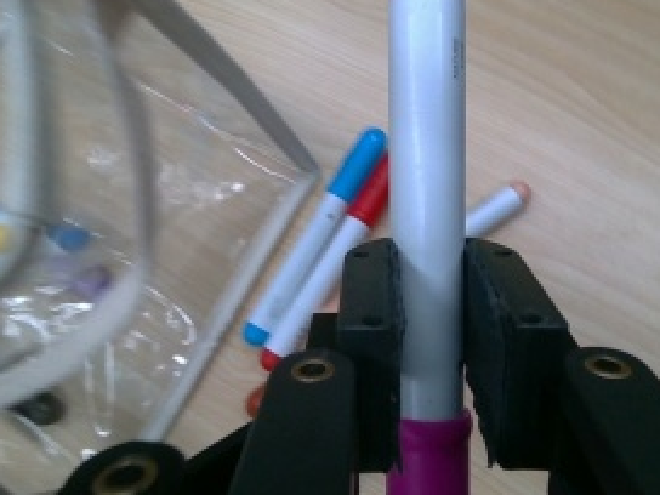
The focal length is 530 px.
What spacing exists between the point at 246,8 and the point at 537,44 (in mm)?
187

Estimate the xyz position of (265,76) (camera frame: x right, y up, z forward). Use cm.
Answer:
(-3.9, 10.6, 33.2)

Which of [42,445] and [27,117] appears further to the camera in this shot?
[27,117]

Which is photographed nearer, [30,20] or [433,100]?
[433,100]

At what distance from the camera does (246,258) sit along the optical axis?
292 mm

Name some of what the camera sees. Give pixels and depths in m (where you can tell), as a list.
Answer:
- blue marker (323, 229): 0.282 m
- pouch (129, 110)
- red marker (328, 265): 0.277 m

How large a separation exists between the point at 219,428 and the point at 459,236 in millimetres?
218

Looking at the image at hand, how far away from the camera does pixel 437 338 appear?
0.310 feet

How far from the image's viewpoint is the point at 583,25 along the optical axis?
30.8cm

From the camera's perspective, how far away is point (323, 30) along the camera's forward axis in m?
0.335

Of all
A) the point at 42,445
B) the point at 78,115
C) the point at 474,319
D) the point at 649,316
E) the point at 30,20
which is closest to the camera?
the point at 474,319

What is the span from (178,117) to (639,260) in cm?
27.8

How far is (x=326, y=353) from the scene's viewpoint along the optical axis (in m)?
0.077

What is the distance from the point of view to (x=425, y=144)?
0.095 metres

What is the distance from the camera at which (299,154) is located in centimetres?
28.2

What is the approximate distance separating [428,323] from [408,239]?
0.016 m

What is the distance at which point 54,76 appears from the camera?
354 millimetres

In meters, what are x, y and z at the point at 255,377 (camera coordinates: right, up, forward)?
(-0.038, -0.068, 0.281)
